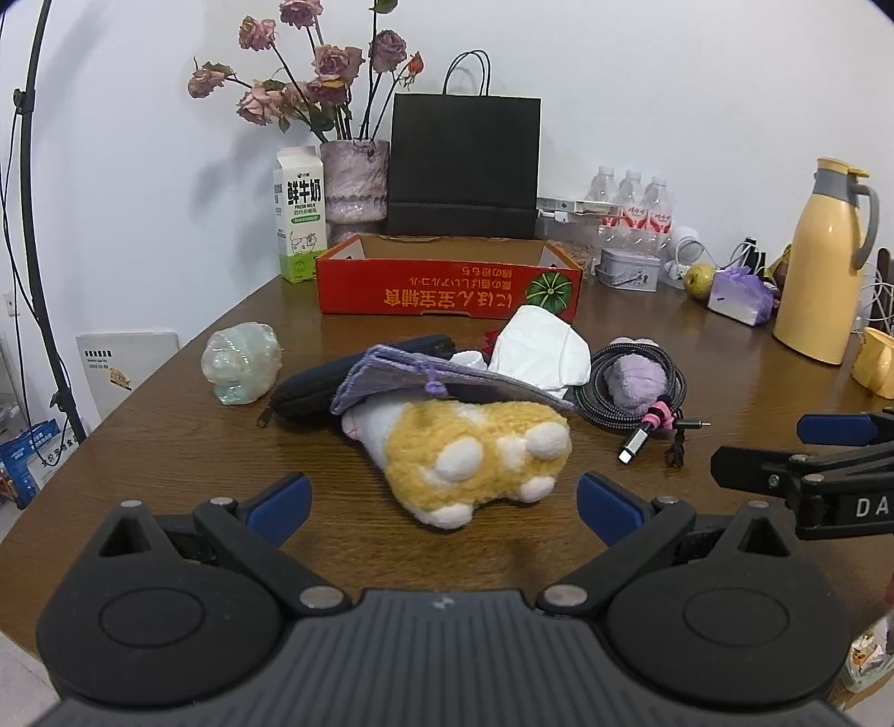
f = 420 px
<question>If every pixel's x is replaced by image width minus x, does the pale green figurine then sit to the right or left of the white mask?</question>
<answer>right</answer>
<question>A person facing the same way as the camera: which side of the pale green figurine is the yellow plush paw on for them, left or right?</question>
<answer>right</answer>
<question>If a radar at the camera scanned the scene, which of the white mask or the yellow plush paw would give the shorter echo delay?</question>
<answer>the yellow plush paw</answer>
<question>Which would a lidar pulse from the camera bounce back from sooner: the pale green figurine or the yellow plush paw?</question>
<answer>the yellow plush paw</answer>
